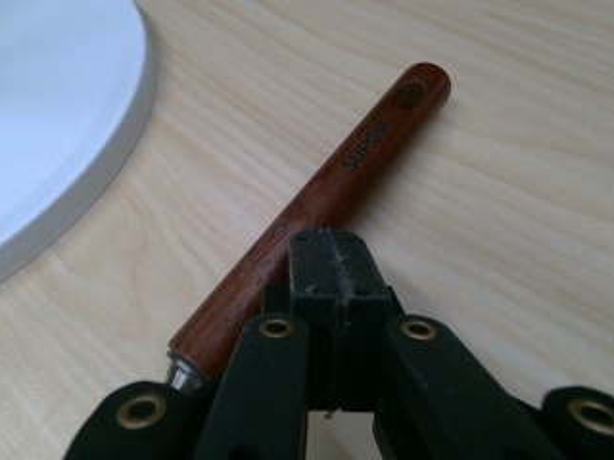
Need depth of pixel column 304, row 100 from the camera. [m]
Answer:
0.165 metres.
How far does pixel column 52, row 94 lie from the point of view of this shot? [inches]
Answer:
6.2 inches.
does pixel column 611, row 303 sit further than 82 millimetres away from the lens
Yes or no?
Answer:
Yes.
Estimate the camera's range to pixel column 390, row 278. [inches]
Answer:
4.9 inches.
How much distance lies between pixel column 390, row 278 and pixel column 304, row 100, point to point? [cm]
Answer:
8.1 centimetres.
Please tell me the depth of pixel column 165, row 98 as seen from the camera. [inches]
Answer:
6.6 inches.
